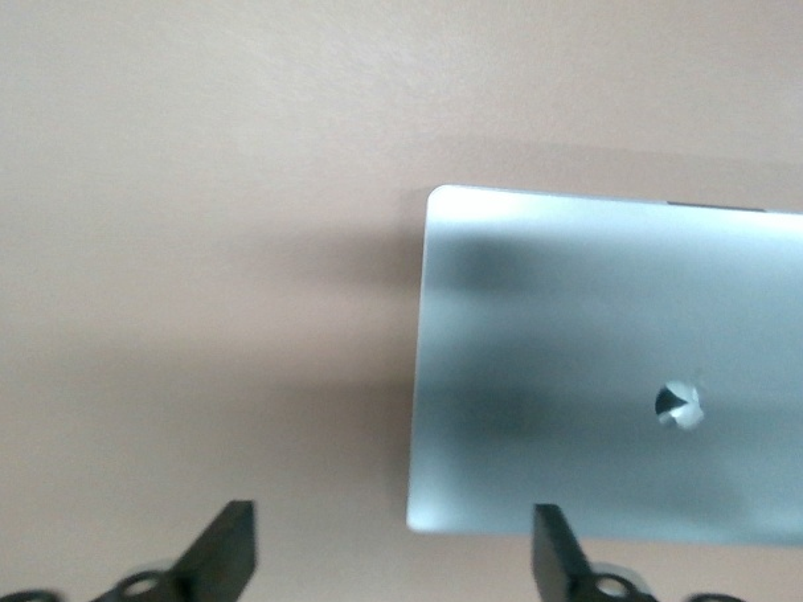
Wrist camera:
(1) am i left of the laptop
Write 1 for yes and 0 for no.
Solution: 1
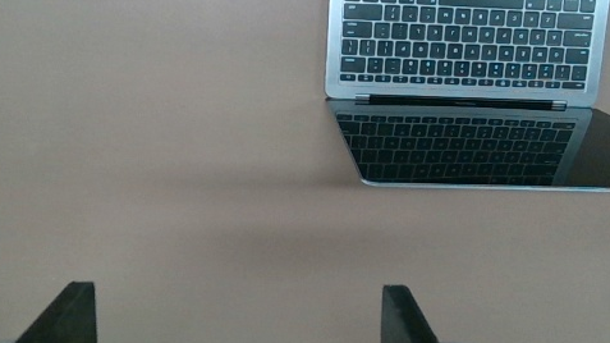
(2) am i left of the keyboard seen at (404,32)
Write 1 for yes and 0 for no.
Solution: 1
